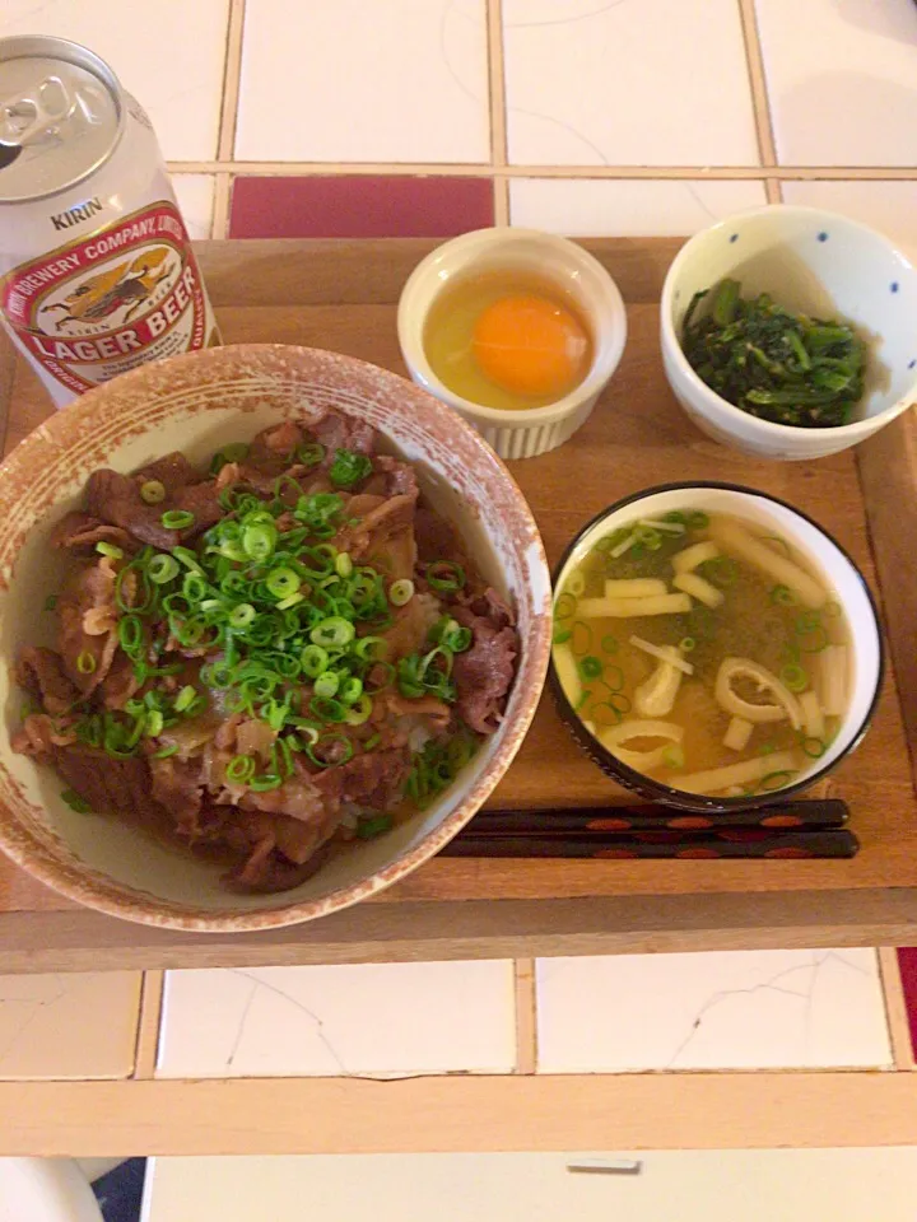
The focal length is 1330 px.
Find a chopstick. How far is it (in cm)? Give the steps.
Pixel: (660, 833)
Edge pixels: (442, 852), (851, 833)
Span in the image = sqrt((851 - 442)^2 + (852 - 833)^2) = 409 px
Real span: about 14.0 cm
Distance = focal length * real span / span in the image = 1330 * 14.0 / 409 = 45.5 cm
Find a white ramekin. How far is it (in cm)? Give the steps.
Pixel: (550, 269)
Edge pixels: (466, 233), (571, 434)
Span in the image = sqrt((571 - 466)^2 + (434 - 233)^2) = 227 px
Real span: about 8.4 cm
Distance = focal length * real span / span in the image = 1330 * 8.4 / 227 = 49.2 cm
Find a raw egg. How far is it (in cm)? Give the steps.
Pixel: (507, 340)
Edge pixels: (427, 325), (591, 357)
Span in the image = sqrt((591 - 427)^2 + (357 - 325)^2) = 167 px
Real span: about 6.4 cm
Distance = focal length * real span / span in the image = 1330 * 6.4 / 167 = 51.0 cm
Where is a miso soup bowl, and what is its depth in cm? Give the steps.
Pixel: (824, 565)
Edge pixels: (704, 484), (789, 797)
Span in the image = sqrt((789 - 704)^2 + (797 - 484)^2) = 324 px
Real span: about 11.4 cm
Distance = focal length * real span / span in the image = 1330 * 11.4 / 324 = 46.8 cm
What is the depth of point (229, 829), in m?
0.422
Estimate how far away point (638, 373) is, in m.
0.513
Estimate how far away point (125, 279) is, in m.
0.417
